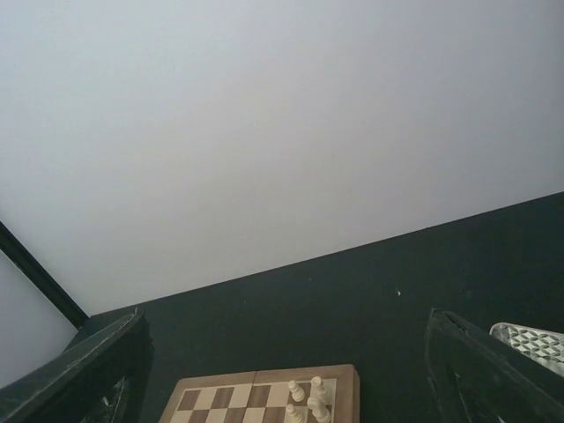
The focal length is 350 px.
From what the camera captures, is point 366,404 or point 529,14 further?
point 529,14

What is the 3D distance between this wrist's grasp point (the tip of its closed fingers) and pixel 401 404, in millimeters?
381

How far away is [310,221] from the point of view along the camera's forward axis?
27.73 inches

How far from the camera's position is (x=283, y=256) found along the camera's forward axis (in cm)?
75.7

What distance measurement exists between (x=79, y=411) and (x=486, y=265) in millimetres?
570

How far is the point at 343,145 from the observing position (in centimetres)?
61.9

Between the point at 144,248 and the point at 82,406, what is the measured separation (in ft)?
2.588

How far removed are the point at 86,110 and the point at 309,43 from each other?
43.6cm

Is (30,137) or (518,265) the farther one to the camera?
(30,137)

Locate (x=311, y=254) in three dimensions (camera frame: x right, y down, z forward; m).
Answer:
(0.071, 0.090, 0.744)

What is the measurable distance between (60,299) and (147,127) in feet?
1.878

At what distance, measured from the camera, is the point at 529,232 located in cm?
53.7

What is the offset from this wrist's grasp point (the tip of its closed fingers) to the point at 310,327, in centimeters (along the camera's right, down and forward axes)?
(4.9, 15.2, 46.1)

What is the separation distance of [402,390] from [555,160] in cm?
47.4

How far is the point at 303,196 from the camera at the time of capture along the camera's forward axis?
2.229 ft

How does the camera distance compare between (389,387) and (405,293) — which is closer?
(389,387)

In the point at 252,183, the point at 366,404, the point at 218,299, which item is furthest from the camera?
the point at 218,299

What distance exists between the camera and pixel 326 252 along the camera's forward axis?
0.736 metres

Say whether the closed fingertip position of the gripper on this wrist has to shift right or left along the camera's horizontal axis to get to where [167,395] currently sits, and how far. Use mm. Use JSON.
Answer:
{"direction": "left", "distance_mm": 184}

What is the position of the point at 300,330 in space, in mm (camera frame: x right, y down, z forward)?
(37, 191, 560)

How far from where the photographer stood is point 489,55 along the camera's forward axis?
1.702 feet

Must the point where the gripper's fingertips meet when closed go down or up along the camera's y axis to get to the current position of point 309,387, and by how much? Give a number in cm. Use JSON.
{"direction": "down", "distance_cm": 18.8}

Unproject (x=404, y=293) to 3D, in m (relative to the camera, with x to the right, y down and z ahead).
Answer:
(0.197, 0.125, 0.534)

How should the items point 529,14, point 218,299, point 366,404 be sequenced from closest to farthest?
point 366,404
point 529,14
point 218,299

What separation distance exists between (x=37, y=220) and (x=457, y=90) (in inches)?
36.34

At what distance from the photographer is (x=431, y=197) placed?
0.644 meters

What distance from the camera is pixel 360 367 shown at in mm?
458
